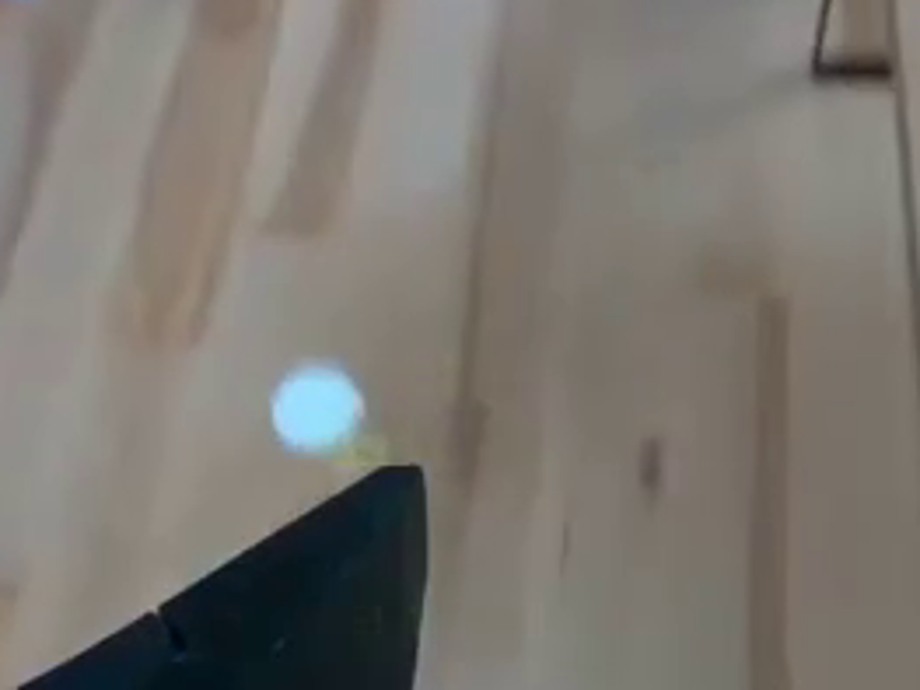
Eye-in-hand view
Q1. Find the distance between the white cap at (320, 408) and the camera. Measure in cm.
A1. I'd estimate 41.4 cm.

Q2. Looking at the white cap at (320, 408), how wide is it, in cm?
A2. Something like 3.2 cm.

